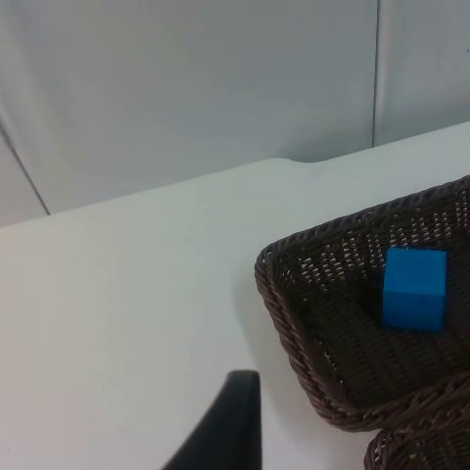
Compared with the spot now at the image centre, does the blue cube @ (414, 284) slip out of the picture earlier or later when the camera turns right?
Later.

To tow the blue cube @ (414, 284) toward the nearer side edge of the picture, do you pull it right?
Yes.

